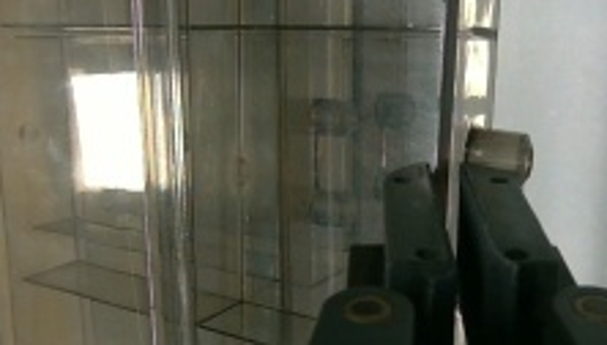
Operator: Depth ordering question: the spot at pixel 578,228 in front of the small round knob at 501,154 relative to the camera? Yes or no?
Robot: No.
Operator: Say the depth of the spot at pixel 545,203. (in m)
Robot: ~0.197 m.
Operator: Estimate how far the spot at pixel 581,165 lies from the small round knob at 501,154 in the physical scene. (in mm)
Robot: ~100 mm.
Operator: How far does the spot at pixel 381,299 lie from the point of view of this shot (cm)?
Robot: ~7.2 cm.
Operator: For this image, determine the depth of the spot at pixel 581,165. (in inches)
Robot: ~7.4 in.
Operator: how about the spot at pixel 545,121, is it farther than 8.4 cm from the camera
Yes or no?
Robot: Yes.
